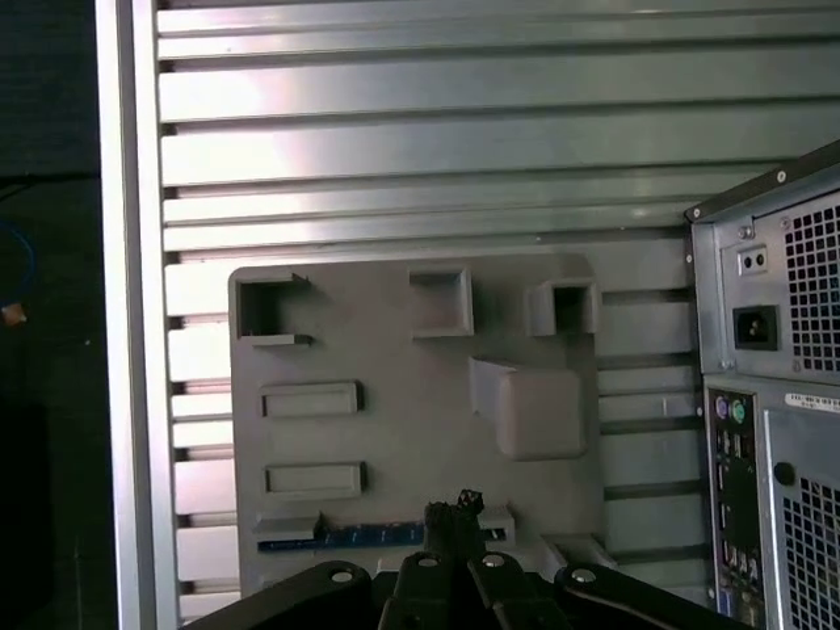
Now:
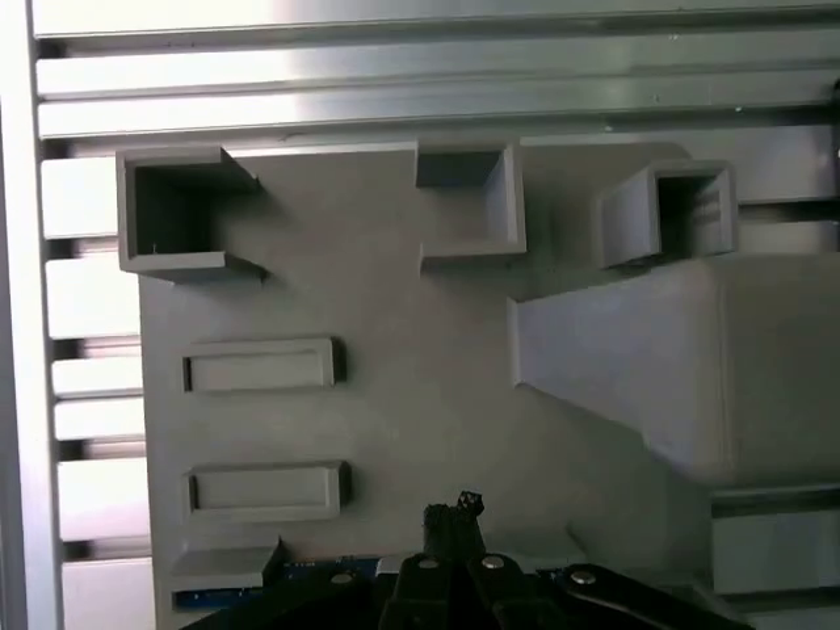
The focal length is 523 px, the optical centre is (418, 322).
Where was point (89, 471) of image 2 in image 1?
[194, 468]
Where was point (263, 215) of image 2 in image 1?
[310, 301]
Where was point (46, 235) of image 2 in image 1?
[168, 314]
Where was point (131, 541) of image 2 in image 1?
[218, 516]
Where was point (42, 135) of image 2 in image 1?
[166, 249]
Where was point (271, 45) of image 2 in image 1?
[314, 188]
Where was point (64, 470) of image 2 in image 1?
[179, 467]
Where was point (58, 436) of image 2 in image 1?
[174, 445]
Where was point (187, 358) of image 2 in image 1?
[263, 396]
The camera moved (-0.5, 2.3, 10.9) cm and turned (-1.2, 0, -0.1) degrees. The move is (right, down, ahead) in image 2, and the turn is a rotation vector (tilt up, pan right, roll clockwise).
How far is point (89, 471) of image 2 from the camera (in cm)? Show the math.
In image 1: (194, 468)
Lens distortion: small
Without the rotation = (194, 468) rotated by (1.2, 0, 0.1) degrees = (195, 456)
Shift in x = 195 − 89 = 106 px
Pixels from centre = 195 − 418 = -223 px
Depth = (focal length × move right − pixels from centre × move ahead) / shift = (523 × (-0.5) − (-223) × 10.9) / 106 = (-261.5 − (-2430.7)) / 106 = 2169.2 / 106 = 20.5 cm
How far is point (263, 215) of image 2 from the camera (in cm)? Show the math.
In image 1: (310, 301)
Lens distortion: small
Without the rotation = (310, 301) rotated by (1.2, 0, 0.1) degrees = (310, 290)
Shift in y = 290 − 215 = 75 px
Pixels from centre = 290 − 322 = -32 px
Depth = (focal length × move down − pixels from centre × move ahead) / shift = (523 × 2.3 − (-32) × 10.9) / 75 = (1202.9 − (-348.8)) / 75 = 1551.7 / 75 = 20.7 cm
